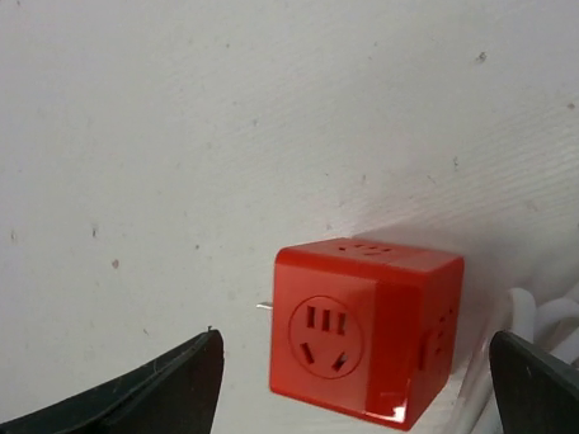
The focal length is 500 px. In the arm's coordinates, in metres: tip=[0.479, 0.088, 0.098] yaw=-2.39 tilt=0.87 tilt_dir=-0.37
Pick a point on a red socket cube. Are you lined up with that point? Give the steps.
Red socket cube: pixel (366, 309)
Going straight down, the gripper lands at: (385, 331)
Gap right in the image ≈ -0.007 m
Gap up in the image ≈ 0.007 m
Image right, in the arm's axes = (cos(yaw), sin(yaw)) = (cos(-2.39), sin(-2.39)) = (-0.731, -0.683)
Image up, in the arm's axes = (-sin(yaw), cos(yaw)) = (0.683, -0.731)
Move = gap right × image right + gap up × image up = -0.007 × (-0.731, -0.683) + 0.007 × (0.683, -0.731) = (0.010, 0.000) m
Goal = tip + move = (0.479, 0.088) + (0.010, 0.000) = (0.489, 0.088) m
Length of the move = √(0.010² + 0.000²) = 0.010 m
Lined up (within 0.02 m)? 0.010 < 0.02, so yes
